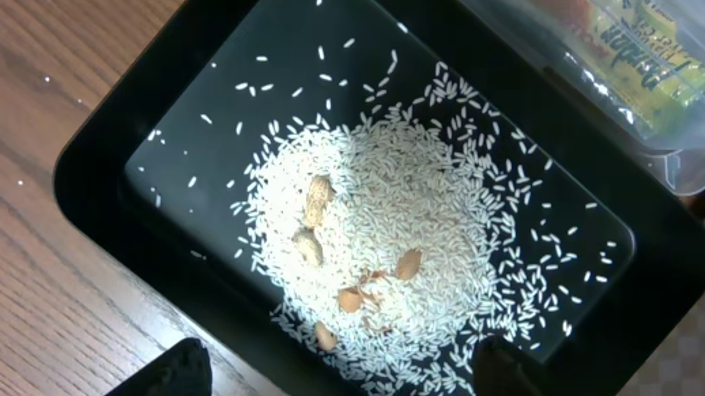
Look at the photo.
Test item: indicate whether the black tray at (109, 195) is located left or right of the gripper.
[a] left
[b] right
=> a
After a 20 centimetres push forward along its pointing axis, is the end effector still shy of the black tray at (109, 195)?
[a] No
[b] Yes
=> a
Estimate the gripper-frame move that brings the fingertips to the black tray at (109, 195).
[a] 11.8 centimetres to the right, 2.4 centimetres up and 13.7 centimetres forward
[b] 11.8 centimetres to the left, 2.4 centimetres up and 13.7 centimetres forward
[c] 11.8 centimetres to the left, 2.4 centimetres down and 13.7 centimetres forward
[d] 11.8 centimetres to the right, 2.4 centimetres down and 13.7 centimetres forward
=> c
